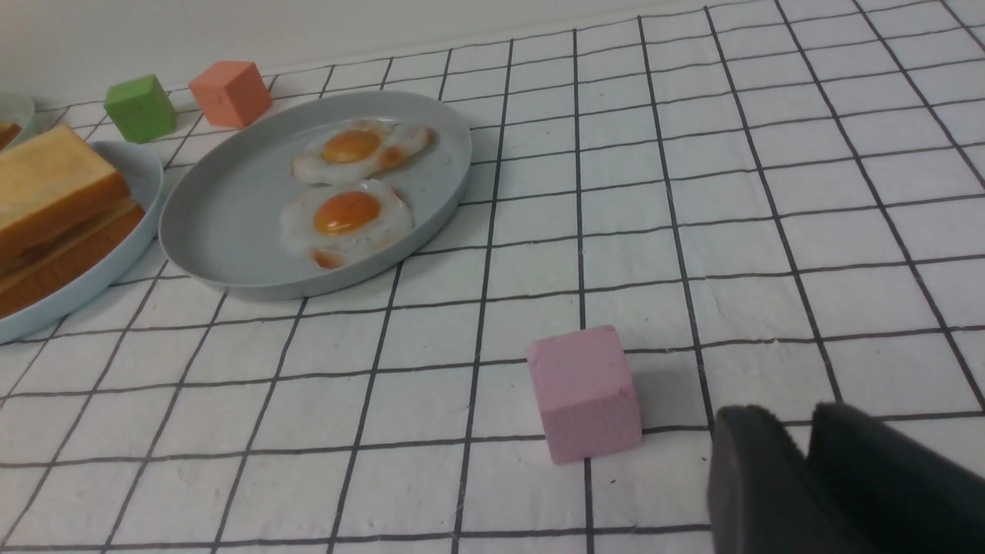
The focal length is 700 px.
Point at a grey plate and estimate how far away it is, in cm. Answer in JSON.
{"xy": [231, 197], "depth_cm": 44.2}
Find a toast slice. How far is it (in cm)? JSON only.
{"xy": [77, 251], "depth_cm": 41.2}
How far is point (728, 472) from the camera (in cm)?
9.2
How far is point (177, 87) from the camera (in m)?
0.590
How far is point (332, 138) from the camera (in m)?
0.461
